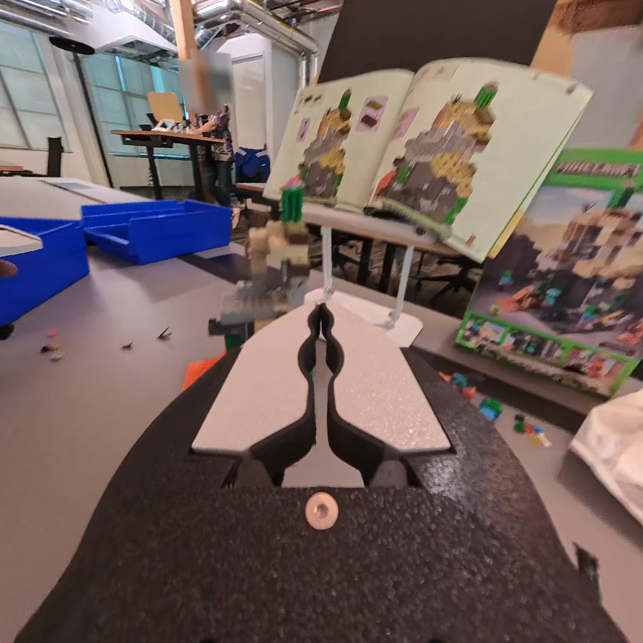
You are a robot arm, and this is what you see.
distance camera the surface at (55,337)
37 centimeters
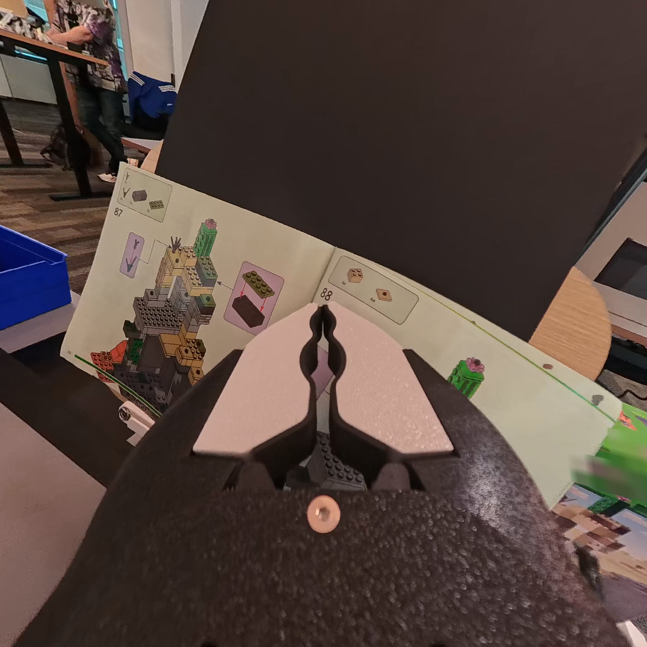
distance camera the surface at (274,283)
18 centimeters
